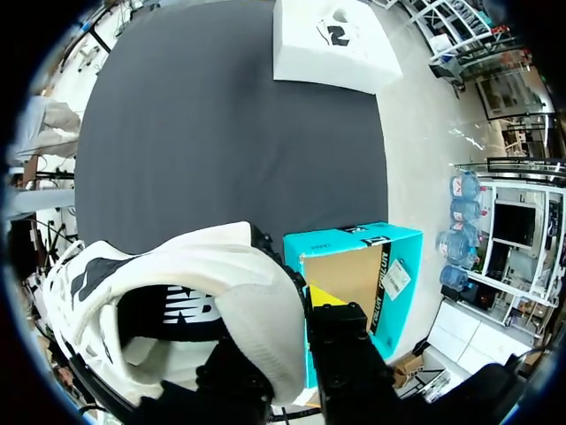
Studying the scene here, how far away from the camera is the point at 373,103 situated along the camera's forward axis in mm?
445

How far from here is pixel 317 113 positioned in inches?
16.13

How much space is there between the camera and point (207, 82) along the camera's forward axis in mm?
332

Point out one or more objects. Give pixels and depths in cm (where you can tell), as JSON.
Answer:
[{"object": "shoe", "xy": [187, 293]}, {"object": "white box", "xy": [332, 40]}, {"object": "teal shoebox", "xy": [363, 266], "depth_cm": 48.9}]

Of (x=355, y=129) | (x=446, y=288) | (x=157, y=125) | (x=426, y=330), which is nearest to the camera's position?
(x=157, y=125)

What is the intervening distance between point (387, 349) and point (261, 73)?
2.857ft

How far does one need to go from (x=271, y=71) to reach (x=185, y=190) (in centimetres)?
36.6

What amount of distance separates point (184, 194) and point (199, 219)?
0.067m

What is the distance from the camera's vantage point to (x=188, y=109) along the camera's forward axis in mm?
333

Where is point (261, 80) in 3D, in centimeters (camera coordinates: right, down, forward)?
(-8.7, -34.3, 36.5)

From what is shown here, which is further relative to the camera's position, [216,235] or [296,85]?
[296,85]

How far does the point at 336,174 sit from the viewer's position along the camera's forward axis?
17.33 inches

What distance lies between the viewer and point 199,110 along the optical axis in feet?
1.117

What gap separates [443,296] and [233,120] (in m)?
3.138

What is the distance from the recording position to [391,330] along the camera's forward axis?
0.427m

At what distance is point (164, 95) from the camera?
1.003 ft

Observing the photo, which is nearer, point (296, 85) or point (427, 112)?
point (296, 85)

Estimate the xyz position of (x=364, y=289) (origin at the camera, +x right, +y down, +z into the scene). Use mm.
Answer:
(205, 213, 503)
